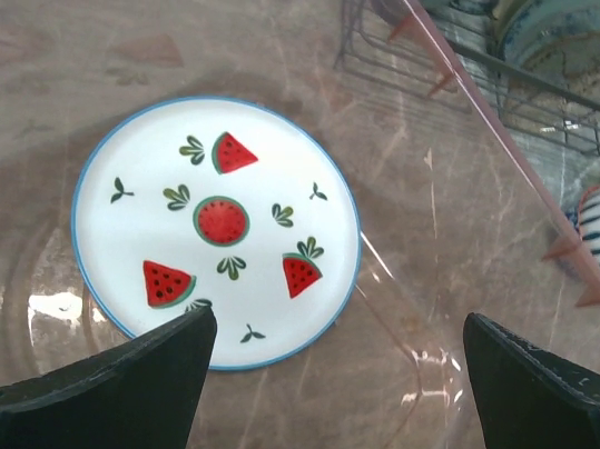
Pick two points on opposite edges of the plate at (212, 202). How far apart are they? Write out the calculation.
Real span: about 20.7 cm
Edges: (80, 176), (353, 283)
Span in pixels = sqrt((353 - 80)^2 + (283 - 176)^2) = 293 px
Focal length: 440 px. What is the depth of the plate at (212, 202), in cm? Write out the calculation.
Distance from the camera = focal length * real span / span in pixels = 440 * 20.7 / 293 = 31.1 cm
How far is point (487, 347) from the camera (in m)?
0.123
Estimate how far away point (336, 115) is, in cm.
41.0
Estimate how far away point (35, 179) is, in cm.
28.9
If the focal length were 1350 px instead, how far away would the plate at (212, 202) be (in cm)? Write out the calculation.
Distance from the camera = focal length * real span / span in pixels = 1350 * 20.7 / 293 = 95.4 cm
